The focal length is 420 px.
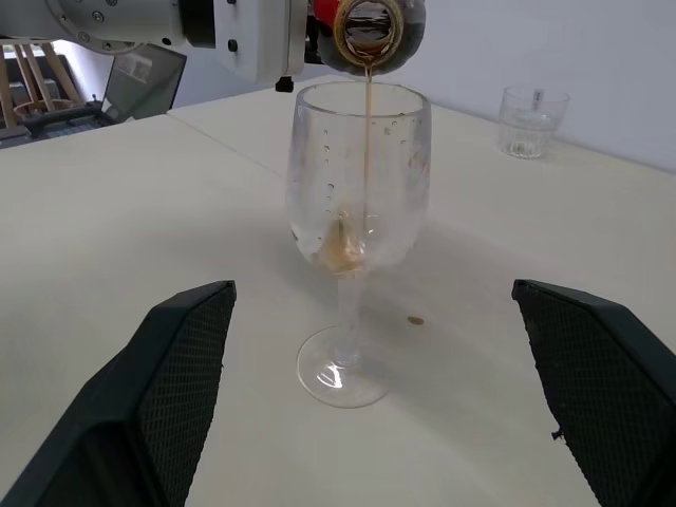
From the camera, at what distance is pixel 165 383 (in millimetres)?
64

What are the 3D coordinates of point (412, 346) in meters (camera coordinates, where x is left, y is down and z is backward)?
(-0.061, 0.069, -0.311)

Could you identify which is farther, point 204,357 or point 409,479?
point 409,479

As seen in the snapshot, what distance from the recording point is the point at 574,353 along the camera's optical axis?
7.8 cm

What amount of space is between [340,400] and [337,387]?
0.036 ft

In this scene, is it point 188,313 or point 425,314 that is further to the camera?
point 425,314

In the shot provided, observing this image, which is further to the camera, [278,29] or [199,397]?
[278,29]

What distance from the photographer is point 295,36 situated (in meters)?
0.20

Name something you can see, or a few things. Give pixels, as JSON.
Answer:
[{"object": "glass", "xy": [354, 226]}]

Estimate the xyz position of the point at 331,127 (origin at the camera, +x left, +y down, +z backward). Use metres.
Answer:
(-0.001, -0.054, -0.181)

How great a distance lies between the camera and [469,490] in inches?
8.90

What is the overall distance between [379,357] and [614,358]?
9.55 inches

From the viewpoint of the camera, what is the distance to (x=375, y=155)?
18.5cm

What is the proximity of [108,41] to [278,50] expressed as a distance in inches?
5.02

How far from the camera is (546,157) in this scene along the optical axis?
1.965 ft

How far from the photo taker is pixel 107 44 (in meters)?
0.26

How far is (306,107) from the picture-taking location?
7.13 inches

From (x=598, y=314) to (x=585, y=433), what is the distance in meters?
0.02
